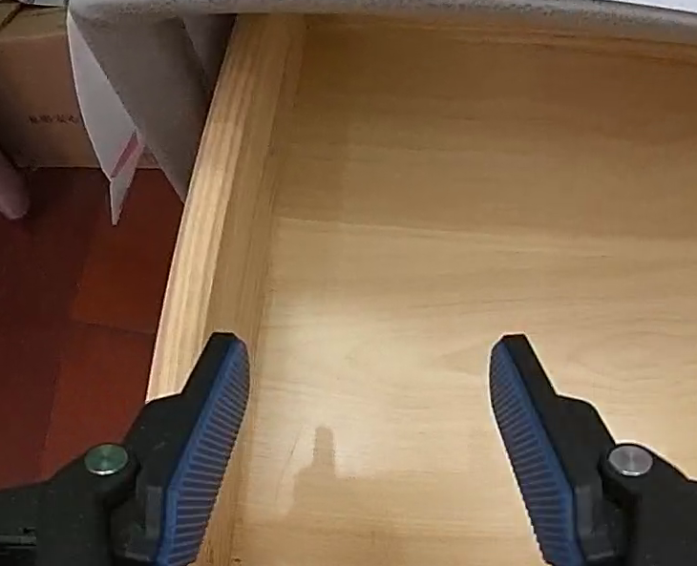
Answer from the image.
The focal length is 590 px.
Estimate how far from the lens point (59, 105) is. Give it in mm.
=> 542 mm
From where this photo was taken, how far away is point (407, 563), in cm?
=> 21.9 cm
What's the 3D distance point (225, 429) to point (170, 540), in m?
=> 0.035 m
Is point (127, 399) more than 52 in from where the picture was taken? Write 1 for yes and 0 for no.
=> 0
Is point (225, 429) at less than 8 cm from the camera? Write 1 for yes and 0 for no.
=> 0
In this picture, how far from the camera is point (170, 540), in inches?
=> 2.9 in
